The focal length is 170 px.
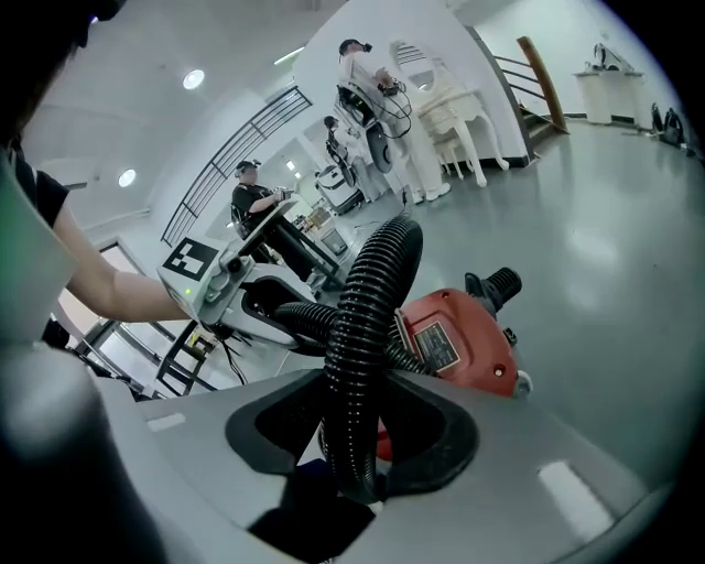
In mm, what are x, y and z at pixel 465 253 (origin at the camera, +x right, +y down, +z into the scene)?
(619, -186, 805)

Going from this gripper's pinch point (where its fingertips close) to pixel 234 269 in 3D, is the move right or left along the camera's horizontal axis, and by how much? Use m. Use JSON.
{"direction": "left", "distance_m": 0.142}

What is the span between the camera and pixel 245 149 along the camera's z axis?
329.7 centimetres

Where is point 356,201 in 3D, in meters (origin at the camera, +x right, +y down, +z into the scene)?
(0.086, -2.020, 3.625)

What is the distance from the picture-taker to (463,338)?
16.7 cm

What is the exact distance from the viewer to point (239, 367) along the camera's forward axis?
1.697 meters

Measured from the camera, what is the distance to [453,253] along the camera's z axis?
0.862 meters

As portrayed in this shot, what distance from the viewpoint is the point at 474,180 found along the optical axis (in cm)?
123.3

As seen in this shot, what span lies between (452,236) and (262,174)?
5.267 meters

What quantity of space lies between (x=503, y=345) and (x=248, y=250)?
1.328 meters

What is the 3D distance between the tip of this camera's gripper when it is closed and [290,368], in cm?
120.6

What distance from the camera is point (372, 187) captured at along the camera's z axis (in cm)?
297.6

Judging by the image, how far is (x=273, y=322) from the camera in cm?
17.3

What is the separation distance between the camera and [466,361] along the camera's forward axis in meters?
0.147

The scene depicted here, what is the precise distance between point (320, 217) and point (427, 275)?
4849mm

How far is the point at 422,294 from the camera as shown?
82.7 cm

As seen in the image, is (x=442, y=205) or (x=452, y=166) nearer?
(x=442, y=205)

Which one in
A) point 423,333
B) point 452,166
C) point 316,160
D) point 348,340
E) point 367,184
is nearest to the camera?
point 348,340

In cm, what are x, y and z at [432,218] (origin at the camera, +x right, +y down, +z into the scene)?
(66.3, -57.5, 125.3)

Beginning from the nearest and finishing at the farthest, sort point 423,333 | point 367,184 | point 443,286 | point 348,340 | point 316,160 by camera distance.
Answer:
point 348,340, point 423,333, point 443,286, point 367,184, point 316,160

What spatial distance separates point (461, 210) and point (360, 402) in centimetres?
144.1

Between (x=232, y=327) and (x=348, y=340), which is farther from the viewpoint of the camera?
(x=232, y=327)

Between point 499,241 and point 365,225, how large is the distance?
1.749 m

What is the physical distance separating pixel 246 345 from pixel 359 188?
11.452ft

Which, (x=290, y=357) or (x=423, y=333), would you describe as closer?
(x=423, y=333)

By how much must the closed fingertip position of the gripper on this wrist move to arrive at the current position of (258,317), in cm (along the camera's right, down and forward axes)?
(-10.0, -1.9, 6.6)

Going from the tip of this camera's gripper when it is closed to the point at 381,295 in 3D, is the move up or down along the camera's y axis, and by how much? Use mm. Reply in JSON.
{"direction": "up", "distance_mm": 49}
